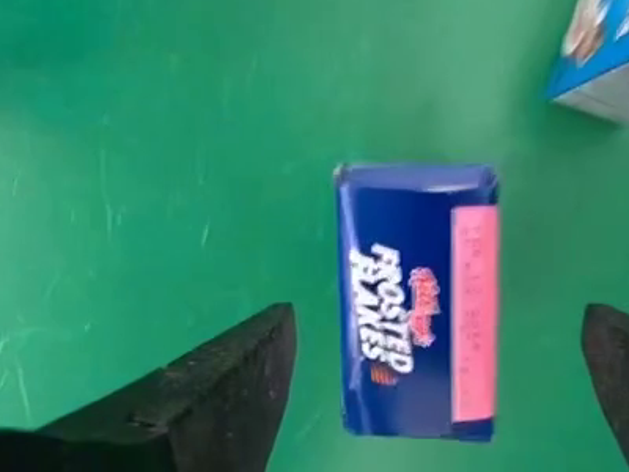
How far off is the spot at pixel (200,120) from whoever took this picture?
Roughly 24.9 centimetres.
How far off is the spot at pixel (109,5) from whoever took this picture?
Roughly 24.9 centimetres.
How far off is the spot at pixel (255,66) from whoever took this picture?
Roughly 24.3 centimetres.
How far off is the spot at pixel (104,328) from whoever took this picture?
Roughly 26.6 centimetres.
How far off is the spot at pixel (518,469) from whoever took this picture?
Roughly 24.8 centimetres.
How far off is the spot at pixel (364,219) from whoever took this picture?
Roughly 11.6 centimetres.
